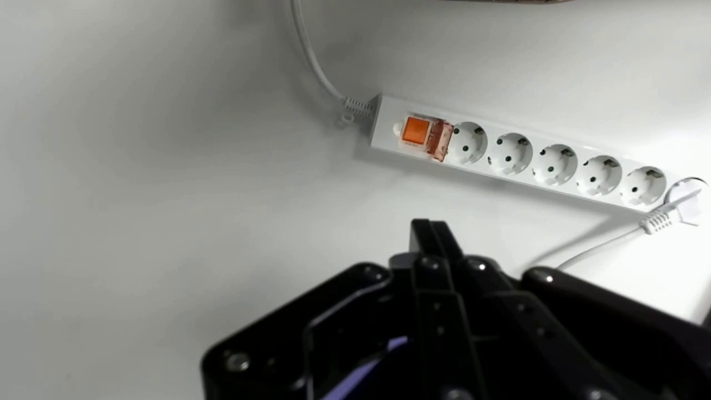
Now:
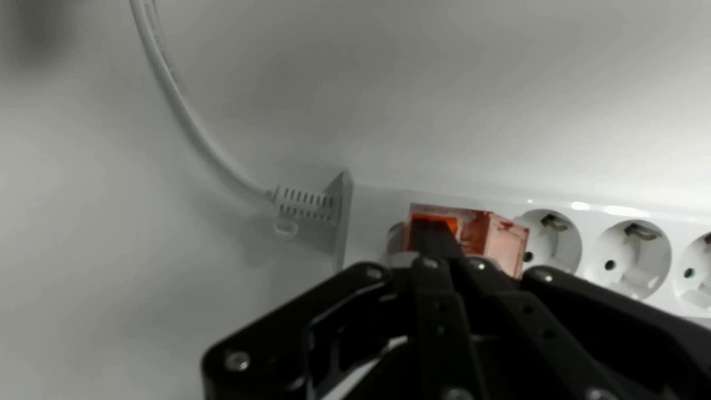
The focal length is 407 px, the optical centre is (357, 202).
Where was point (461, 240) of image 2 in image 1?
[431, 132]
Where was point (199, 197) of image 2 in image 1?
[307, 97]
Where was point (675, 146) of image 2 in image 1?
[560, 104]
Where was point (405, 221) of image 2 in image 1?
[405, 120]
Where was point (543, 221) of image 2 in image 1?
[475, 130]
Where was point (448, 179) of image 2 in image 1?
[433, 105]
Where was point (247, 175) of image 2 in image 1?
[331, 89]
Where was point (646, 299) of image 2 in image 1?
[518, 176]
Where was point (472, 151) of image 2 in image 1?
[447, 92]
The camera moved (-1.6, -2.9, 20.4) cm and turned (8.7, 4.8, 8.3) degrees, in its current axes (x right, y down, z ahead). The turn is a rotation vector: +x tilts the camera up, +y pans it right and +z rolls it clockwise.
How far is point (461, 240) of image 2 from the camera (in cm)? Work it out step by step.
In image 1: (431, 132)
Lens distortion: small
With the camera's turn undone = (431, 132) rotated by (-8.7, -4.8, -8.3) degrees = (389, 188)
Shift in x = 389 - 461 = -72 px
Pixels from centre = 389 - 357 = 32 px
Depth = (focal length · move right - pixels from centre · move ahead) / shift = (407 · (-1.6) - 32 · 20.4) / (-72) = (-651.2 - 652.8) / (-72) = -1304 / (-72) = 18.1 cm
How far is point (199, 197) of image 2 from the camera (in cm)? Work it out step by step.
In image 1: (307, 97)
Lens distortion: small
With the camera's turn undone = (307, 97) rotated by (-8.7, -4.8, -8.3) degrees = (264, 170)
Shift in x = 264 - 199 = 65 px
Pixels from centre = 264 - 357 = -93 px
Depth = (focal length · move right - pixels from centre · move ahead) / shift = (407 · (-1.6) - (-93) · 20.4) / 65 = (-651.2 - (-1897.2)) / 65 = 1246 / 65 = 19.2 cm
